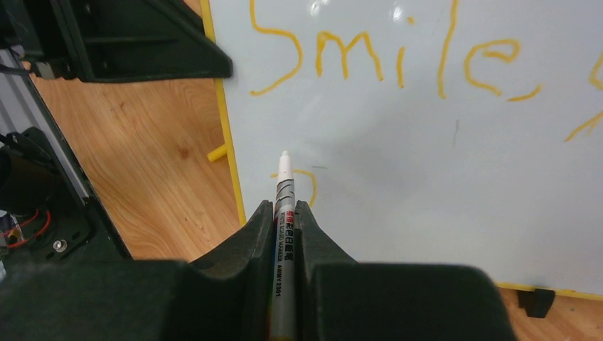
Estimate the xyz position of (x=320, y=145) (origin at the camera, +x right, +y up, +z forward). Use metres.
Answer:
(0.015, 0.016, 0.213)

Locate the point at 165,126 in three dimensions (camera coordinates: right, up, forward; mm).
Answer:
(-173, 55, 396)

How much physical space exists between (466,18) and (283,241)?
147 millimetres

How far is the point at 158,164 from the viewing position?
37.7cm

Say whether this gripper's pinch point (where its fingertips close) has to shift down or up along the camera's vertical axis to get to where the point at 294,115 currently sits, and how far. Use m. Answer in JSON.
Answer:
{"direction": "up", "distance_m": 0.055}

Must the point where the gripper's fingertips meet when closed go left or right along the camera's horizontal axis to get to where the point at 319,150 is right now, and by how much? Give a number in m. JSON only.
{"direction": "right", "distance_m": 0.021}

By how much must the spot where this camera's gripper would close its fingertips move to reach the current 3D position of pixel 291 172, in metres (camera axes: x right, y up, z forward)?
(0.002, 0.017, 0.028)

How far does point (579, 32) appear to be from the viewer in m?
0.154

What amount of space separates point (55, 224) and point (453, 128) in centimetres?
42.5

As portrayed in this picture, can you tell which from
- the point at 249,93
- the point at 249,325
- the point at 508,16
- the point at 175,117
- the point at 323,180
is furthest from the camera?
the point at 175,117

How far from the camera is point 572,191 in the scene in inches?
7.94

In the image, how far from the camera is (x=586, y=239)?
220 mm

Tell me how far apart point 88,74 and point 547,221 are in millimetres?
317

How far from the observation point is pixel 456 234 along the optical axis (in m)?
0.238

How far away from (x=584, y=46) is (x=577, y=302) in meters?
0.233

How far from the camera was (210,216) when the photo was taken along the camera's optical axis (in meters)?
0.343

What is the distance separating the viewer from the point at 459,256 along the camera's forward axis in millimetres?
250

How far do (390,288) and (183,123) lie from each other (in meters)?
0.400

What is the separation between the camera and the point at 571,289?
0.812 feet

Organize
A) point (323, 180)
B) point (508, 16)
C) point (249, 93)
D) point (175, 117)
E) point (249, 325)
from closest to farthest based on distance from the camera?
point (249, 325) → point (508, 16) → point (249, 93) → point (323, 180) → point (175, 117)

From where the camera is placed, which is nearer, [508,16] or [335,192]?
[508,16]

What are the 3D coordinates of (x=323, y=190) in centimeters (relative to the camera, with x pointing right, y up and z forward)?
(1.9, -1.7, 23.4)

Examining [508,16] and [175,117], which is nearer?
[508,16]

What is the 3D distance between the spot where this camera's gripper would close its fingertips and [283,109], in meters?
0.078

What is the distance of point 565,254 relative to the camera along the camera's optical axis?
230 millimetres

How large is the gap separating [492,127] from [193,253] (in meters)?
0.298

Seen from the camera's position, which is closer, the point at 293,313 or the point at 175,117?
the point at 293,313
